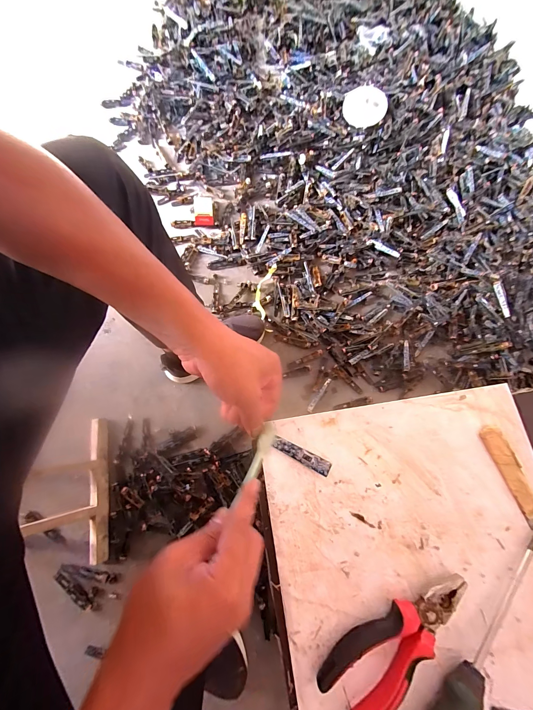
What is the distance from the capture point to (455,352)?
2.727ft

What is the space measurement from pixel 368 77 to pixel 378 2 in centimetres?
46.4

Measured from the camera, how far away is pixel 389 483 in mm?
308

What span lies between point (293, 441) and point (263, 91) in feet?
4.208

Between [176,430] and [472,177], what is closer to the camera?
[176,430]

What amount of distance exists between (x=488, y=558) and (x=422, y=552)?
6.7cm

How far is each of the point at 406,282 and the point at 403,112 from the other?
2.086 ft

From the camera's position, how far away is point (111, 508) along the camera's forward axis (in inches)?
26.26

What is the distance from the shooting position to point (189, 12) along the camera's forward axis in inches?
45.33

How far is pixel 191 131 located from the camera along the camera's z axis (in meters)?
1.006

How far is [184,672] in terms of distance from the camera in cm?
20.6

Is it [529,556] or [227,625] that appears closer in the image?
[227,625]

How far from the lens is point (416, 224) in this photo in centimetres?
93.1

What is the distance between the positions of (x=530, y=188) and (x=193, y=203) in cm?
110.0

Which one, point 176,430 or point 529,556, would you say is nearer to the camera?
point 529,556

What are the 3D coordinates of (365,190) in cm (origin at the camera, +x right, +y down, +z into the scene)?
(32.0, -53.6, 93.9)

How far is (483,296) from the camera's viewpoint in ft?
2.754

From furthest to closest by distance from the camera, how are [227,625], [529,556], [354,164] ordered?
[354,164], [529,556], [227,625]

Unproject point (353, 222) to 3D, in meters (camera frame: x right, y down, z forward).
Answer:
(0.280, -0.429, 0.933)

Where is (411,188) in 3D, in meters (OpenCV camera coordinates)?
(0.474, -0.544, 0.945)

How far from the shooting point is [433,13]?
3.776 ft

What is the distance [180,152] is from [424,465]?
1.142m

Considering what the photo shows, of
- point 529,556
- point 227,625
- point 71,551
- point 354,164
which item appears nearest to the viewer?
point 227,625
